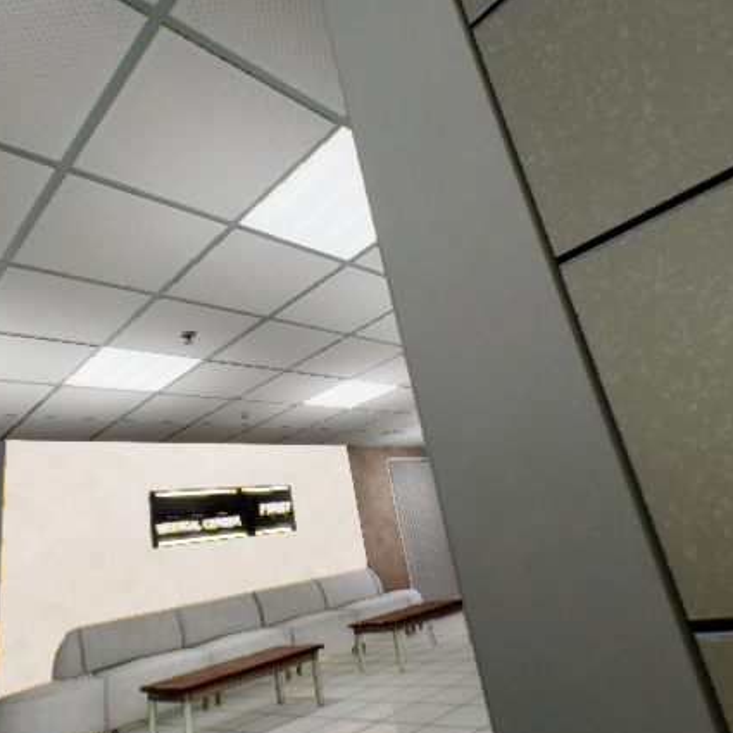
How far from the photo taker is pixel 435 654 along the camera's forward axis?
23.3 ft

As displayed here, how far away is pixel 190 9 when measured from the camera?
6.65ft

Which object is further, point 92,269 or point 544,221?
point 92,269

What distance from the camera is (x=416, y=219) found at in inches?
39.4

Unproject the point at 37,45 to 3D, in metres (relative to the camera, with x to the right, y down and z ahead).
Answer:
(-1.28, -1.25, 2.03)

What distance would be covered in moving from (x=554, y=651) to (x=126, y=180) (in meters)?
2.88

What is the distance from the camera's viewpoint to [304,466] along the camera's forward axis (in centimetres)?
972

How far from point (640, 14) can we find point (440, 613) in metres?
7.46

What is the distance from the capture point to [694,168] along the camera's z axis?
2.40ft

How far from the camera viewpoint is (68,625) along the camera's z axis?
20.7 feet

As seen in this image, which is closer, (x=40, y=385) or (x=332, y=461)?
(x=40, y=385)

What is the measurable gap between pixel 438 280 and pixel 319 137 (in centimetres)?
216

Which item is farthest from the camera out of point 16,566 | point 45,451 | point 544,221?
point 45,451

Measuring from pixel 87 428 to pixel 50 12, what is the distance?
220 inches

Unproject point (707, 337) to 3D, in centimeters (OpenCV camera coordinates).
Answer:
(42, -4, 70)

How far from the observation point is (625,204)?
0.79m

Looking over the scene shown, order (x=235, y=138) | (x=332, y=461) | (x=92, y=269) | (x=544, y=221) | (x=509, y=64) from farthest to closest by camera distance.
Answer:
(x=332, y=461), (x=92, y=269), (x=235, y=138), (x=509, y=64), (x=544, y=221)

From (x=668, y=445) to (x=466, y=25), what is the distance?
31.2 inches

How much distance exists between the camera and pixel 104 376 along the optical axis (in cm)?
520

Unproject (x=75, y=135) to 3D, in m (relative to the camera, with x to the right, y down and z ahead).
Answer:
(-1.36, -1.08, 2.46)

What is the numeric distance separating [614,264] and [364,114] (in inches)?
24.4

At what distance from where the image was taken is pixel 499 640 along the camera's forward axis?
815mm

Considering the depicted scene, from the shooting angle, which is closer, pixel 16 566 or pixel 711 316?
pixel 711 316
